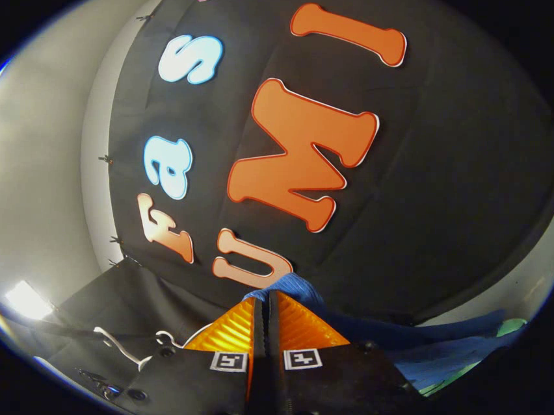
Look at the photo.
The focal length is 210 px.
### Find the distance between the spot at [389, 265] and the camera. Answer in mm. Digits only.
595

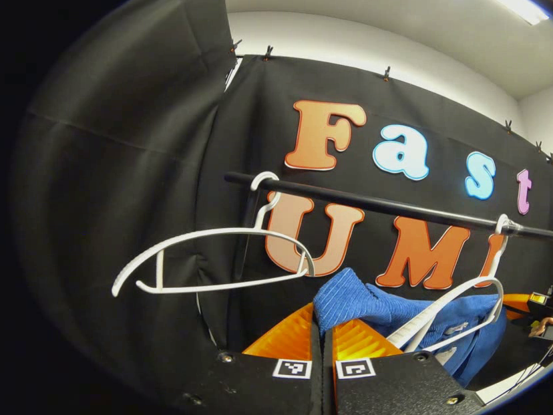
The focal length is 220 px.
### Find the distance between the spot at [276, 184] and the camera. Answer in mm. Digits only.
293

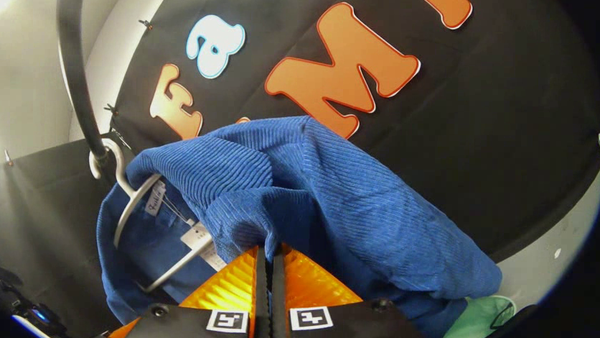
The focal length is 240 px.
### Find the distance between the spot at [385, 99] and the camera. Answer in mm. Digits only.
577

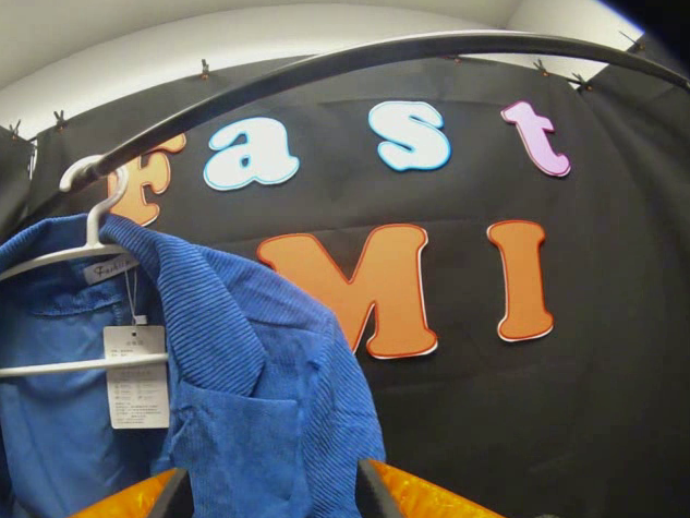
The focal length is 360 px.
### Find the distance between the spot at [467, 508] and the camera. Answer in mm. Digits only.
83

